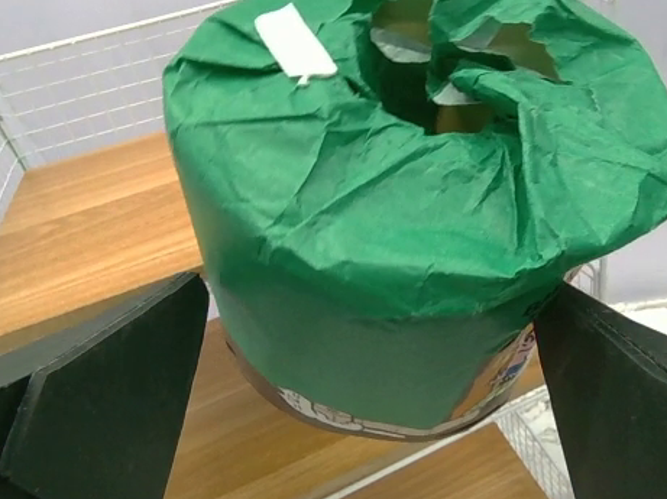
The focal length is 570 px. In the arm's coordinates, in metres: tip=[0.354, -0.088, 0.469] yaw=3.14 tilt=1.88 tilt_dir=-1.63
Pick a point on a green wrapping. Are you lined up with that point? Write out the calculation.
Green wrapping: at (384, 253)
Where the gripper would land if lowered vertically: (361, 292)
Gap right in the image: about 0.012 m
Gap up in the image: about -0.041 m (as if seen from straight overhead; perspective puts the point's pixel above the landing spot)
Image right, in the arm's axes = (cos(yaw), sin(yaw)) = (cos(3.14), sin(3.14)) = (-1.000, 0.002)
Image up, in the arm's axes = (-sin(yaw), cos(yaw)) = (-0.002, -1.000)
Move = gap right * image right + gap up * image up = 0.012 * (-1.000, 0.002) + (-0.041) * (-0.002, -1.000) = (-0.012, 0.041) m
Target = tip + move = (0.354, -0.088) + (-0.012, 0.041) = (0.342, -0.047) m
Distance to move = sqrt((-0.012)^2 + 0.041^2) = 0.043 m
Lined up (within 0.02 m)? 0.043 >= 0.02, so no
